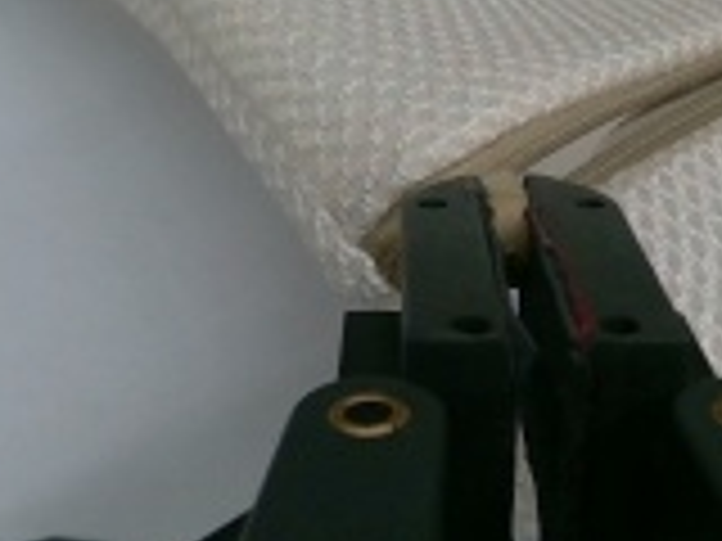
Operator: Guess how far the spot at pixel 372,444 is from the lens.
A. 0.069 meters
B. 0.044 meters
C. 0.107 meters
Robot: A
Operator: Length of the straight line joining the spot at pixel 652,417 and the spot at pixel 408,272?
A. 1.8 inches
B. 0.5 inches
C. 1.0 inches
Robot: C
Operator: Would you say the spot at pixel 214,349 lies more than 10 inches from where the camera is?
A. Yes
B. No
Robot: B
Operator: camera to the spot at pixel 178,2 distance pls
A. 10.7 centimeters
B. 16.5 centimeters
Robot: B
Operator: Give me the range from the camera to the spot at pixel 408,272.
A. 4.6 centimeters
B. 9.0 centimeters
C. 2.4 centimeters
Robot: B
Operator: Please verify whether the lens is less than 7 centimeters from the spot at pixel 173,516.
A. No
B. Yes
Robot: A
